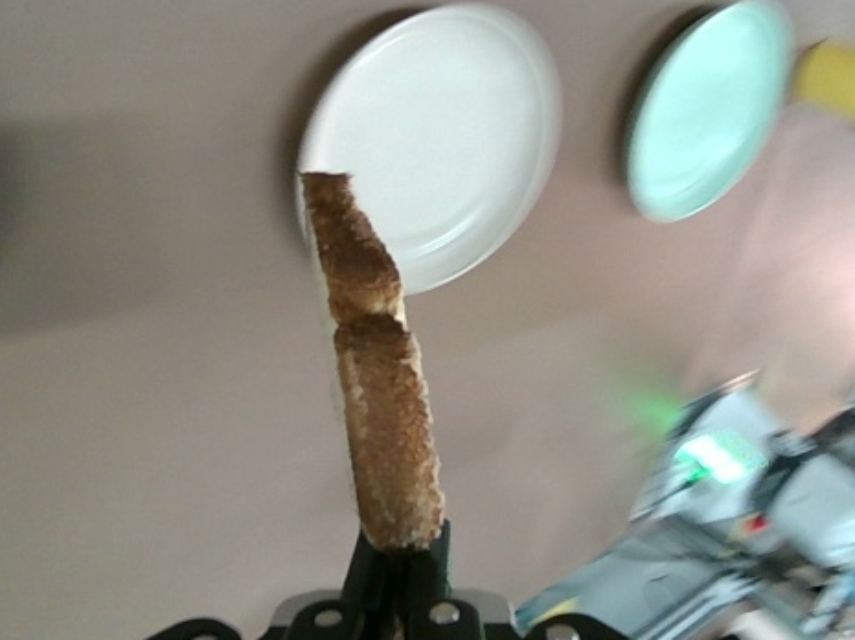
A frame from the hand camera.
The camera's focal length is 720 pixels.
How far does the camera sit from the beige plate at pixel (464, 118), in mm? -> 489
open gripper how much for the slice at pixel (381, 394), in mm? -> 17
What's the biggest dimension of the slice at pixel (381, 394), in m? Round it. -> 0.09
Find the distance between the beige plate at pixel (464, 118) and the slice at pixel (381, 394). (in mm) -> 376
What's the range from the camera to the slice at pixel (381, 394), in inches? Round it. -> 6
